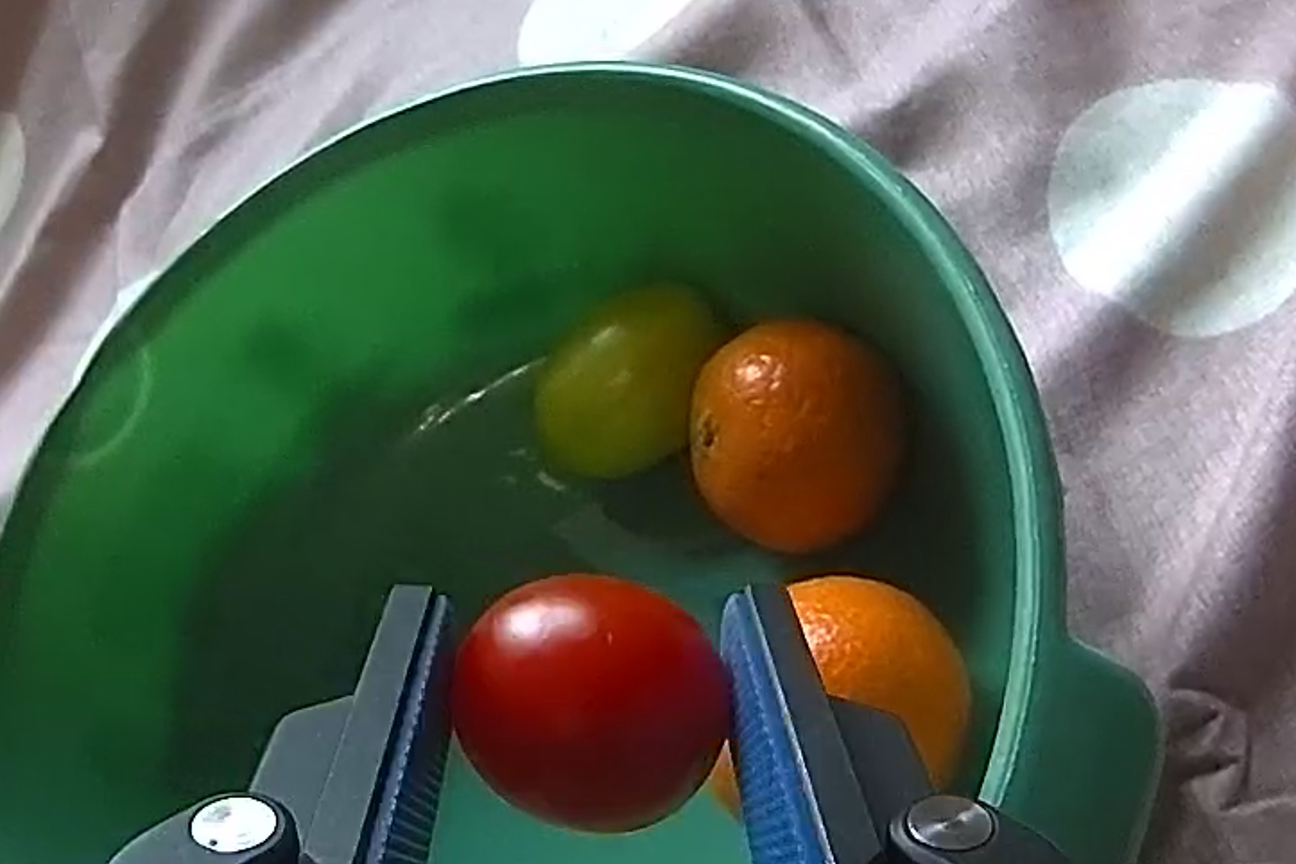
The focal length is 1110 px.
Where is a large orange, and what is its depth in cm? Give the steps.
Pixel: (791, 418)
Edge pixels: (795, 319), (795, 552)
Size in the image = 552 - 319 = 233 px
Physical size: about 4.1 cm
Distance from the camera = focal length * physical size / size in the image = 1110 * 4.1 / 233 = 19.5 cm
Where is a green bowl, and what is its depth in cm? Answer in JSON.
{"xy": [293, 434], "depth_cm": 25.6}
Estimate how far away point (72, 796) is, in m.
0.195
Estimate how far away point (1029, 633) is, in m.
0.111
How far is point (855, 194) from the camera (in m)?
0.159
